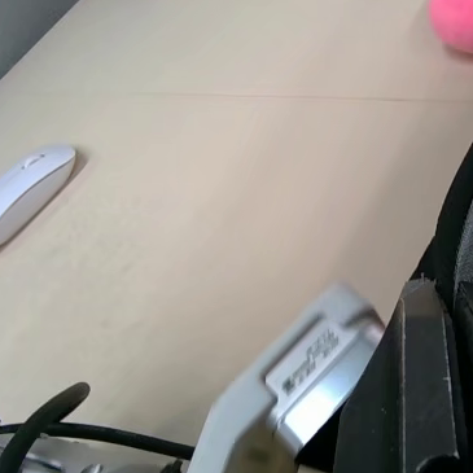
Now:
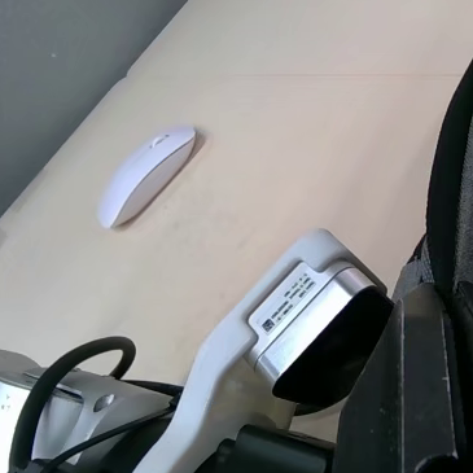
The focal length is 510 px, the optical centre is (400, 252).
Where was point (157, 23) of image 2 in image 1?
[31, 34]
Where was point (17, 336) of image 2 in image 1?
out of view
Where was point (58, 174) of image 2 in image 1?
out of view
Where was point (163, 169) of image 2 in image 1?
[39, 191]
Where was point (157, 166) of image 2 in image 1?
[31, 188]
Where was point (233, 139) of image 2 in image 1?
[119, 159]
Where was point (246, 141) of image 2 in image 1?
[134, 162]
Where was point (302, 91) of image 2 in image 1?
[194, 110]
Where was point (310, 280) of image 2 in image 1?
moved
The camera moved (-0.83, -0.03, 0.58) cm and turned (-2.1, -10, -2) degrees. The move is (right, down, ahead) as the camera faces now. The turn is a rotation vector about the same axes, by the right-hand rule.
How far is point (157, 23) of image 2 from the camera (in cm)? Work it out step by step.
Same point in image 1: (31, 34)
Lens distortion: too large to triangulate
Depth by eye ~ 70.4 cm
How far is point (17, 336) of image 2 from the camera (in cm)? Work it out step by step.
Same point in image 1: out of view, so can't triangulate
Depth by eye ~ 40.7 cm
